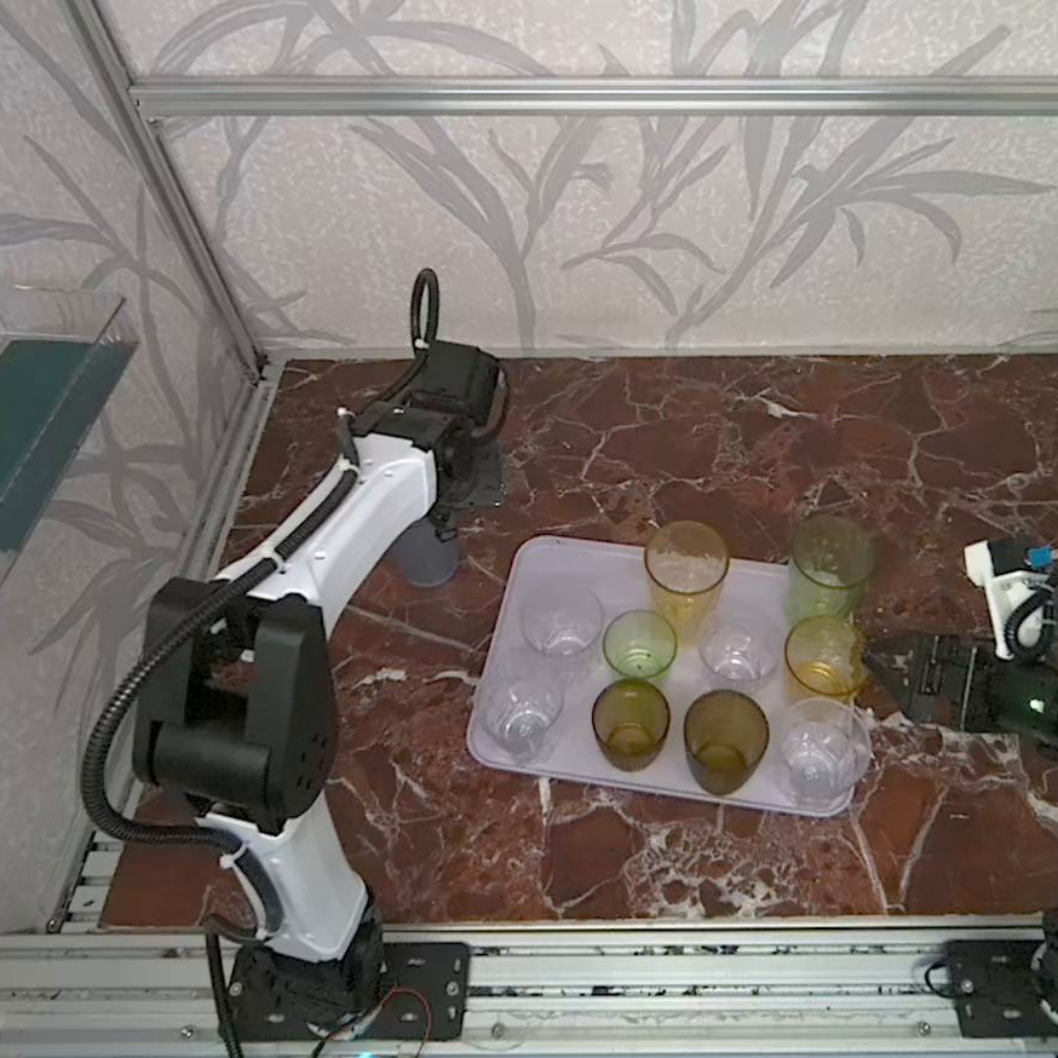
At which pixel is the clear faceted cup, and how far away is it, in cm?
(556, 632), 95.8 cm
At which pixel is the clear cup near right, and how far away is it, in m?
(743, 654), 0.946 m
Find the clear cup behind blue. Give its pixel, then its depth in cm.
(522, 717), 90.8 cm
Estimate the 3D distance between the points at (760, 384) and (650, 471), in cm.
21.4
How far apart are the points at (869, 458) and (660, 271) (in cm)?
36.5
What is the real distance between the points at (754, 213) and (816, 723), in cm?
61.3
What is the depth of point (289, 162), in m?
1.049
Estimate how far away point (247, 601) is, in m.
0.499
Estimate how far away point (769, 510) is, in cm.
108.1
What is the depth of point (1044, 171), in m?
1.076
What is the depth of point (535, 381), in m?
1.223
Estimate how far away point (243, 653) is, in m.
0.523
